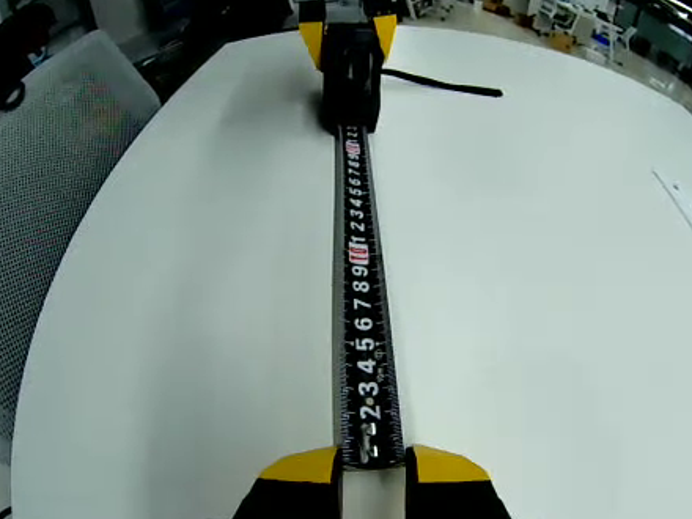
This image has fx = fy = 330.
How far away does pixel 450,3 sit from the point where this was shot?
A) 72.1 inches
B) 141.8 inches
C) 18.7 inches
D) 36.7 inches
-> B
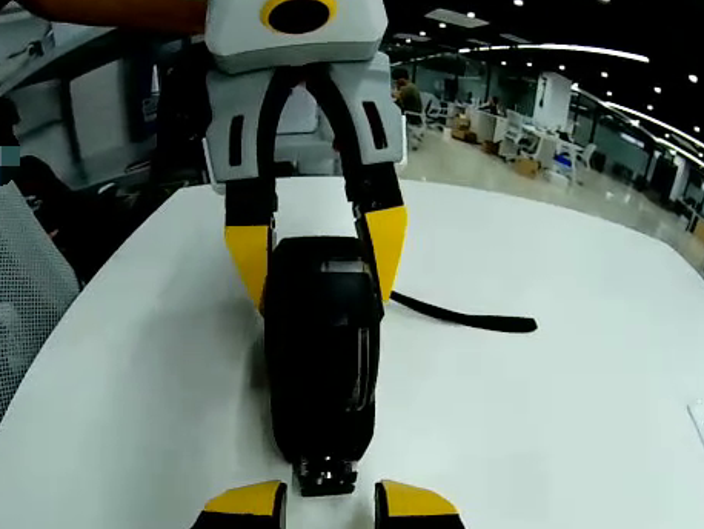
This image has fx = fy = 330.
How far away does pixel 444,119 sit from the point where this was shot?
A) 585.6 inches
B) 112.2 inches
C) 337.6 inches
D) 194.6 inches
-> D
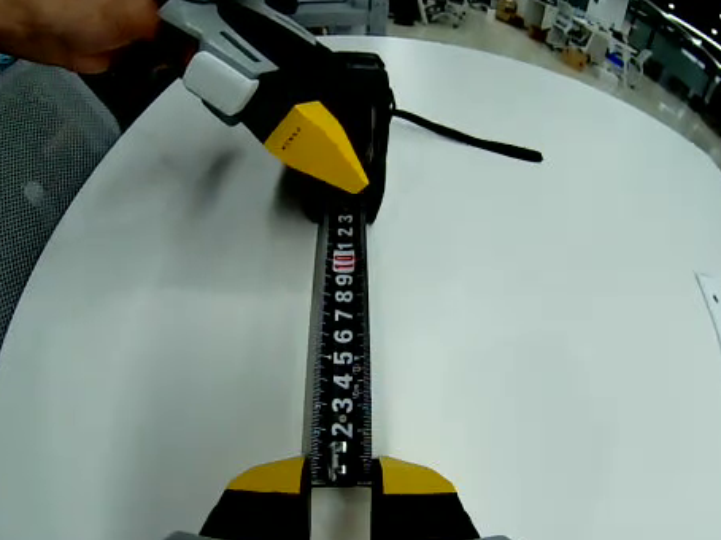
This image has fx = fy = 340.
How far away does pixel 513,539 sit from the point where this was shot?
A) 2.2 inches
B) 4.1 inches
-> B
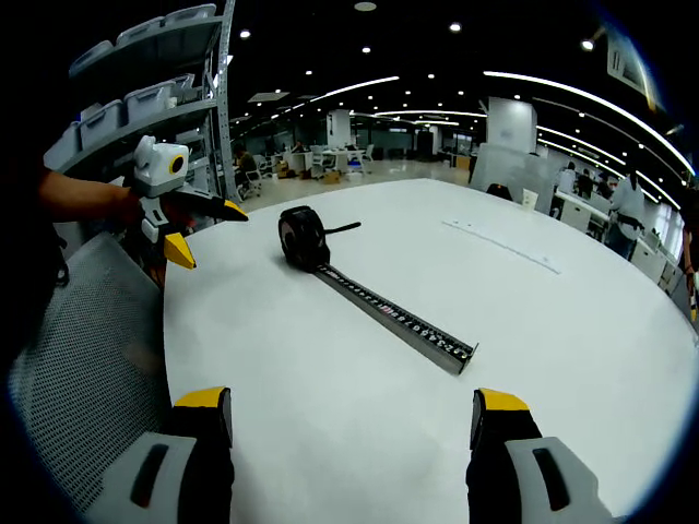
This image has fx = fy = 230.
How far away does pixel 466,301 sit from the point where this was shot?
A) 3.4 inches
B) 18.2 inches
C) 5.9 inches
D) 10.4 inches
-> D
